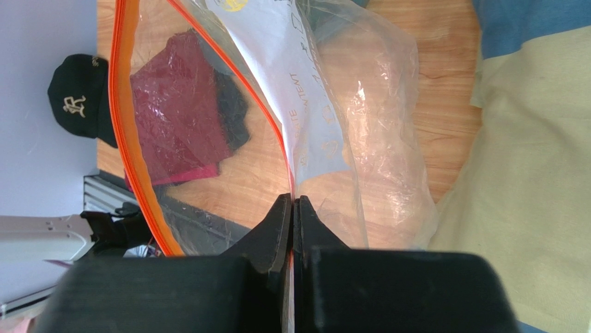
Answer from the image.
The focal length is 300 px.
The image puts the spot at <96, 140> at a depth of 793 millimetres.
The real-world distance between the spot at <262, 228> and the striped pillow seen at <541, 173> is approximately 189 millimetres.
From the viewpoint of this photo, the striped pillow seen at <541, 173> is 186 millimetres away.
